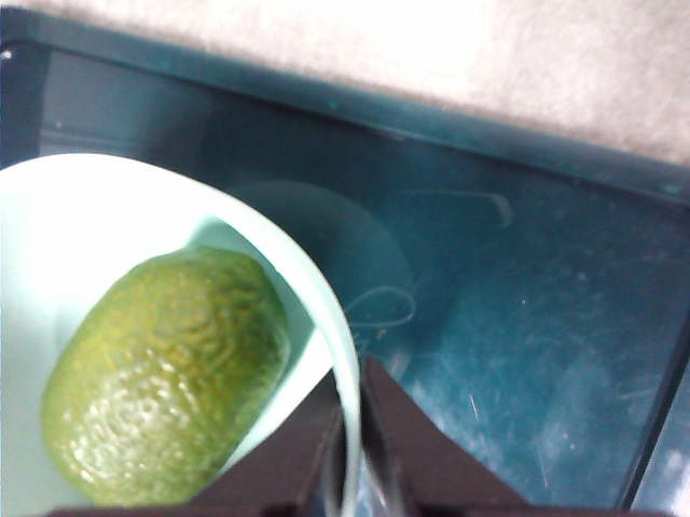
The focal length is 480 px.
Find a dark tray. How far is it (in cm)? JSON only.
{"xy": [518, 269], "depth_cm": 14.3}
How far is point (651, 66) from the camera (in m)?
0.134
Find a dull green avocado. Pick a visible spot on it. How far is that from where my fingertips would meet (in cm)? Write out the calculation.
Where the fingertips would meet: pixel (357, 373), depth ≈ 12.3 cm
Dull green avocado: pixel (162, 377), depth ≈ 10.9 cm
Forward = object depth - fingertip depth = 10.9 - 12.3 = -1.4 cm
Right of the fingertips ≈ -4.4 cm
Down from the fingertips ≈ -0.3 cm
Distance = sqrt(forward^2 + right^2 + down^2) = sqrt((-1.4)^2 + (-4.4)^2 + (-0.3)^2) = 4.6 cm
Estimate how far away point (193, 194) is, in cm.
10.4
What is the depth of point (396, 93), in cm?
14.6
